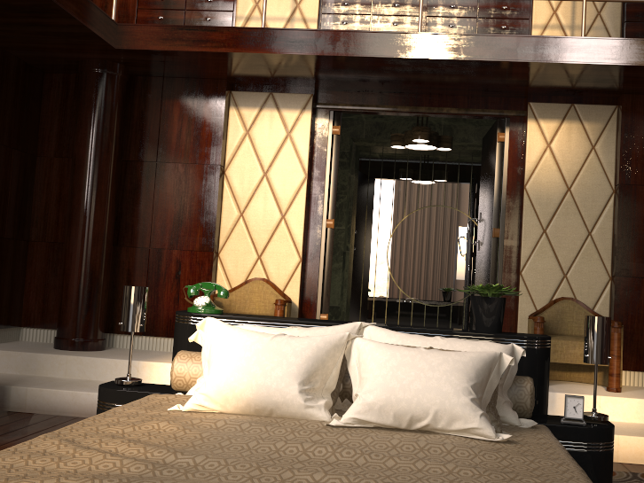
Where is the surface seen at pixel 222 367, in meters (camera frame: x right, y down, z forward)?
(-0.32, 0.40, 2.51)

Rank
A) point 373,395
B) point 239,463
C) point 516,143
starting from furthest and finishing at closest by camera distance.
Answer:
point 516,143, point 373,395, point 239,463

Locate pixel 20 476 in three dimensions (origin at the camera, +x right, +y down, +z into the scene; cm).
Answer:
(-62, 49, 166)

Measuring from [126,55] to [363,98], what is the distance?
165 cm

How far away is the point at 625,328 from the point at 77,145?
3.80m

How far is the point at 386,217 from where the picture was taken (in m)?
7.34

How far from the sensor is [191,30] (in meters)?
4.91

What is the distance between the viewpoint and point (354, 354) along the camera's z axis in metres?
2.61

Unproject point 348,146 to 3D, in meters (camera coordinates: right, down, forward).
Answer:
(0.24, -0.86, 7.10)

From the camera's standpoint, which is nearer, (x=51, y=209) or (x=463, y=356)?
(x=463, y=356)

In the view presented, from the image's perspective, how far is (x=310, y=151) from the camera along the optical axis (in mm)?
5592

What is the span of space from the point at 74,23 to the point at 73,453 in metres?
3.28

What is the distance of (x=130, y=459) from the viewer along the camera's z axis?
1818 millimetres

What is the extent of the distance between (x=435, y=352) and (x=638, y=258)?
3.10 metres

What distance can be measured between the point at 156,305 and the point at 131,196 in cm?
79

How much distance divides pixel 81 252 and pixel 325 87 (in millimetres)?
2008

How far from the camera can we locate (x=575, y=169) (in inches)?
207

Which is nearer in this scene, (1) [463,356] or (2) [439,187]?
(1) [463,356]

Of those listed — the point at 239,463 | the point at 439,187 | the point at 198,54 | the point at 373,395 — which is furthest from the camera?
the point at 439,187

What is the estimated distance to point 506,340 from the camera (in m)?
3.09

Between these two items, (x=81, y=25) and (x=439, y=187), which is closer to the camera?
(x=81, y=25)

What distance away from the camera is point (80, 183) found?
5235 mm

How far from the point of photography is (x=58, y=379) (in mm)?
4799
